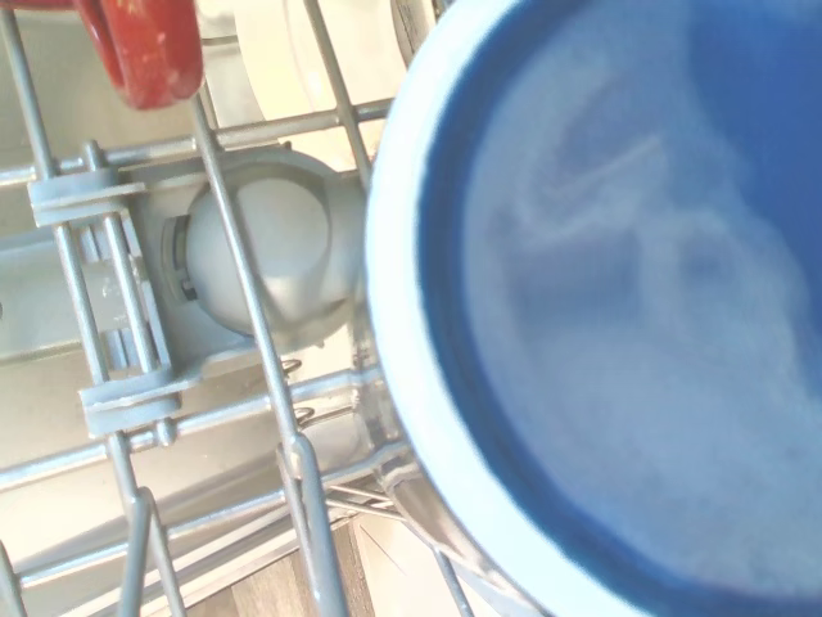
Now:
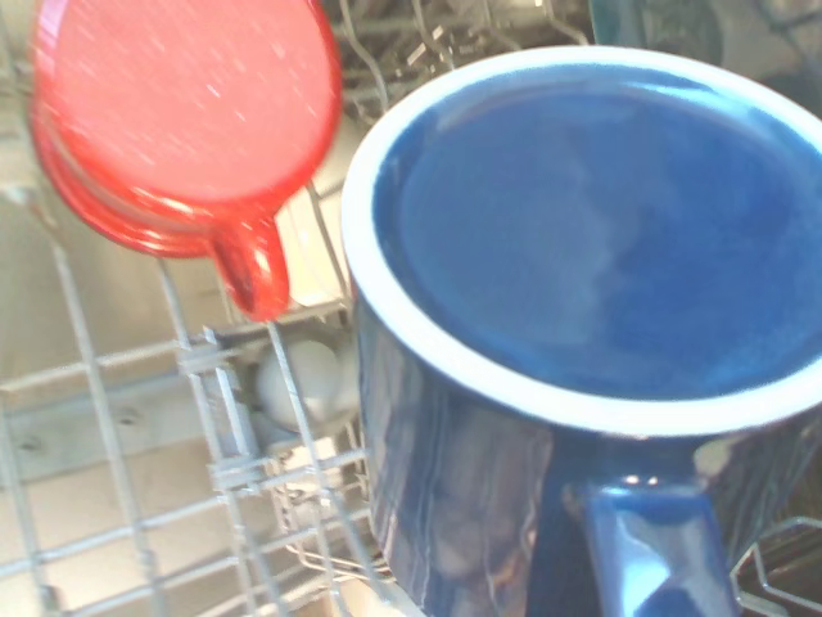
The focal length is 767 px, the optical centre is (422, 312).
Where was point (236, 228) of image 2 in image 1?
out of view
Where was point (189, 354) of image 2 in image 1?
[48, 188]
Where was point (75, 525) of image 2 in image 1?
[26, 445]
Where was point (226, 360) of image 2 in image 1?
[119, 202]
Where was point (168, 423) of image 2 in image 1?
[48, 315]
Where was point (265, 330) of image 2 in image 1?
[198, 158]
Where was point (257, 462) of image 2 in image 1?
[170, 385]
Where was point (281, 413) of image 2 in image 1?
[226, 302]
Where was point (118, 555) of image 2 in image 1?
[84, 483]
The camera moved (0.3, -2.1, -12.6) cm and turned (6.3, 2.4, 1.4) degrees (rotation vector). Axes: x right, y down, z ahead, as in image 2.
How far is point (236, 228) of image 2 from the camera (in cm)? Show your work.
Match in image 1: out of view, so can't triangulate
Estimated depth ≈ 21.5 cm
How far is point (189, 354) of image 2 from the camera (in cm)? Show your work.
Match in image 1: (48, 188)
Lens distortion: small
With the camera's turn undone = (48, 188) rotated by (-6.3, -2.4, -1.4) degrees = (10, 281)
Shift in x = 10 - 189 = -179 px
Pixels from centre = 10 - 422 = -412 px
Depth = (focal length · move right - pixels from centre · move ahead) / shift = (767 · 0.3 - (-412) · (-12.6)) / (-179) = (230.1 - 5191.2) / (-179) = -4961.1 / (-179) = 27.7 cm
